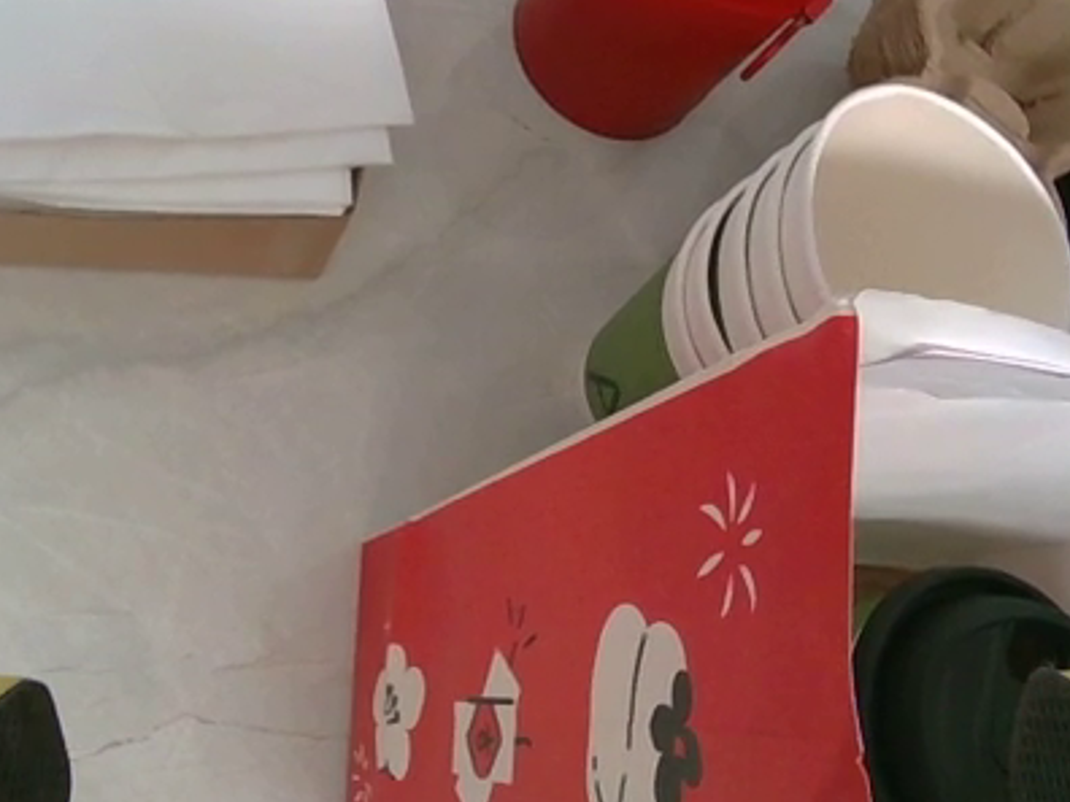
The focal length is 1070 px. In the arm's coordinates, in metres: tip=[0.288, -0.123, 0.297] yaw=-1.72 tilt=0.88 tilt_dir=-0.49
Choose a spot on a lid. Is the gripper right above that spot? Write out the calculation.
Lid: at (952, 649)
Where the gripper would land: (203, 733)
Gap right in the picture: about 0.180 m
Gap up in the picture: about 0.019 m
Picture right, in the arm's axes = (cos(yaw), sin(yaw)) = (cos(-1.72), sin(-1.72)) = (-0.149, -0.989)
Picture up, in the arm's axes = (-sin(yaw), cos(yaw)) = (0.989, -0.149)
Move = gap right * picture right + gap up * picture up = 0.180 * (-0.149, -0.989) + 0.019 * (0.989, -0.149) = (-0.008, -0.181) m
New position = tip + move = (0.288, -0.123) + (-0.008, -0.181) = (0.280, -0.304) m
Distance to move = sqrt((-0.008)^2 + (-0.181)^2) = 0.181 m
Lined up (within 0.02 m)? 0.181 >= 0.02, so no
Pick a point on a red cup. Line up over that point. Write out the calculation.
Red cup: at (633, 22)
Where the gripper would land: (203, 733)
Gap right in the picture: about 0.121 m
Gap up in the picture: about 0.245 m
Picture right, in the arm's axes = (cos(yaw), sin(yaw)) = (cos(-1.72), sin(-1.72)) = (-0.149, -0.989)
Picture up, in the arm's axes = (-sin(yaw), cos(yaw)) = (0.989, -0.149)
Move = gap right * picture right + gap up * picture up = 0.121 * (-0.149, -0.989) + 0.245 * (0.989, -0.149) = (0.224, -0.156) m
New position = tip + move = (0.288, -0.123) + (0.224, -0.156) = (0.512, -0.279) m
Distance to move = sqrt(0.224^2 + (-0.156)^2) = 0.273 m
Lined up before moving (within 0.02 m)? 0.273 >= 0.02, so no
